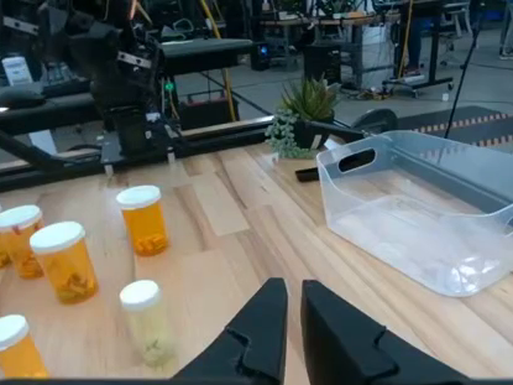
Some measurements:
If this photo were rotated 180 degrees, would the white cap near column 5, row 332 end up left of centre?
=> no
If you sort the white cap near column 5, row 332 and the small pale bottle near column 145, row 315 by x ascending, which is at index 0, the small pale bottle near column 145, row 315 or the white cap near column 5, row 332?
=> the white cap
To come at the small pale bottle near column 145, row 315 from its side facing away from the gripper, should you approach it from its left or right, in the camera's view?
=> left
